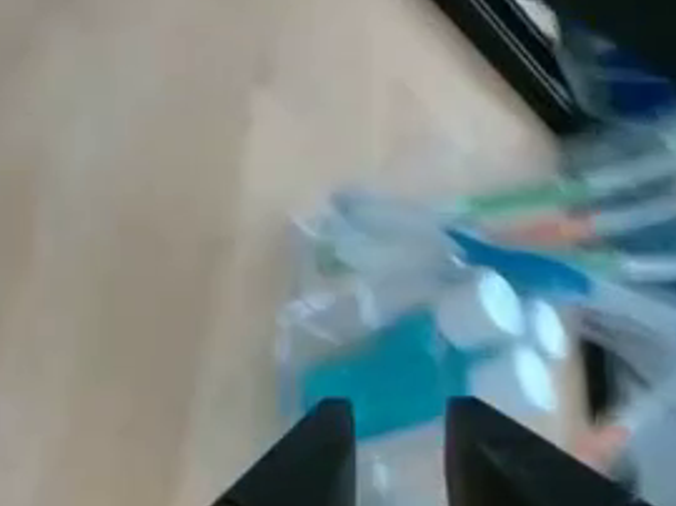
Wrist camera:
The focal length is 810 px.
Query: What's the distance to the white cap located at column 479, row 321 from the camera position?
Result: approx. 269 millimeters
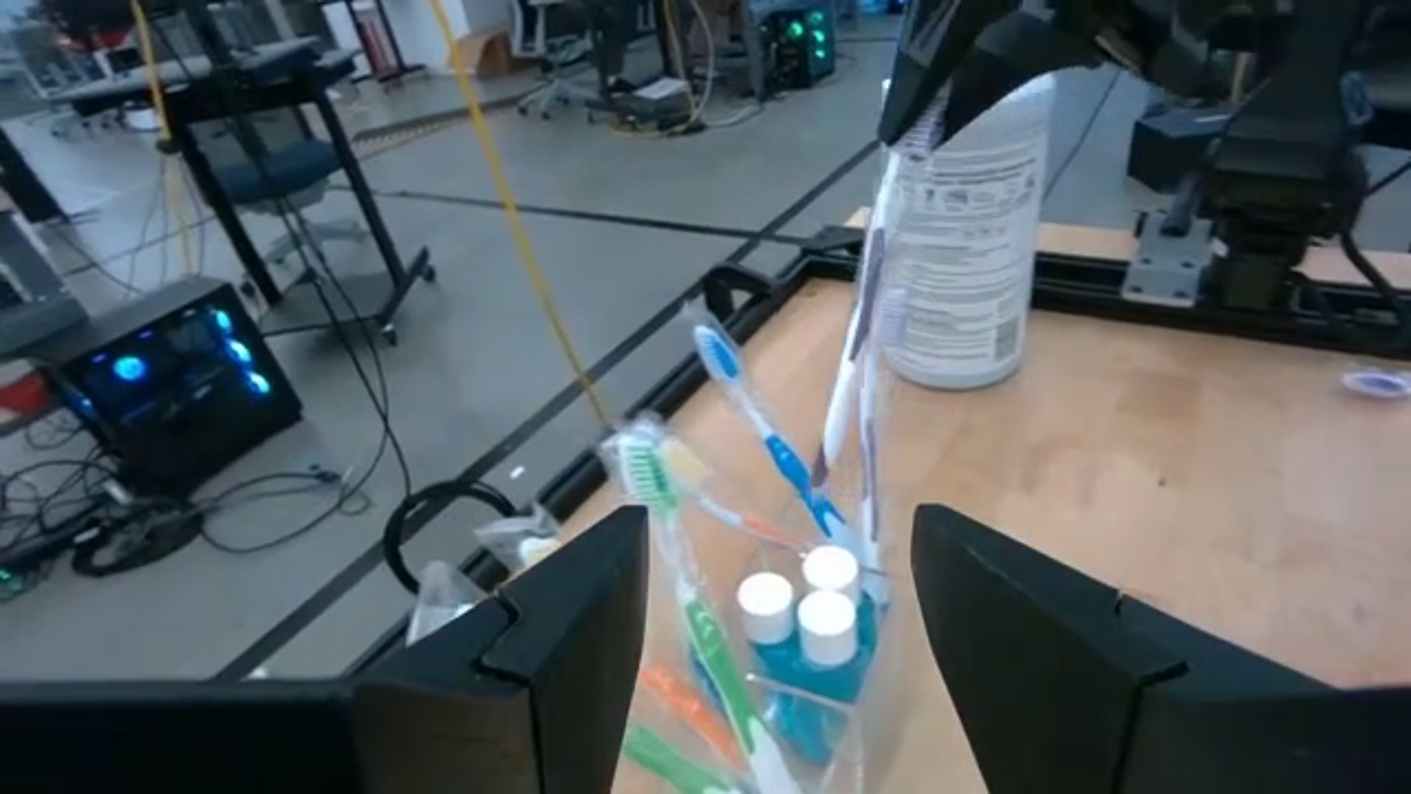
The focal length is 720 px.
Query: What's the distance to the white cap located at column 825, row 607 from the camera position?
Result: approx. 282 millimeters
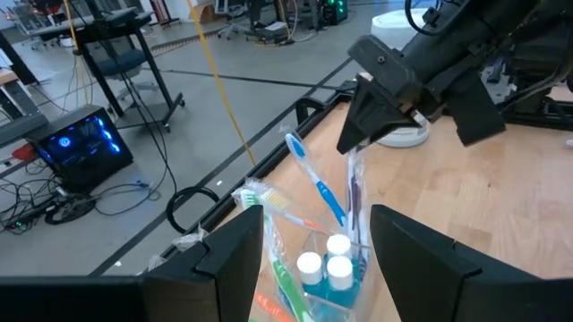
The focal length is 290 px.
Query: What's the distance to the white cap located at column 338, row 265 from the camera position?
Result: approx. 256 millimeters
